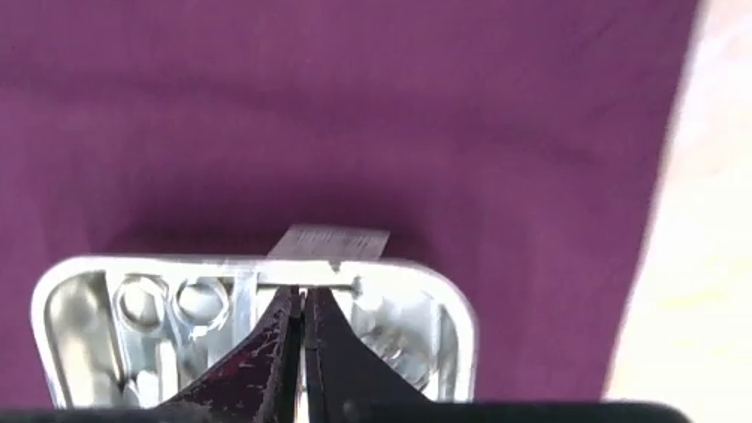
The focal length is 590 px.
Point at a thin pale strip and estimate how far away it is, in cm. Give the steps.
Pixel: (329, 239)
Endpoints: (278, 241), (385, 247)
Size in pixels = sqrt((385 - 278)^2 + (247 - 241)^2) = 107 px
Real size ≈ 4.0 cm
Depth = focal length * real size / size in pixels = 590 * 4.0 / 107 = 22.1 cm
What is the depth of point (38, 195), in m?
0.244
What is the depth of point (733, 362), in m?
0.246
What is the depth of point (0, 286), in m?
0.264
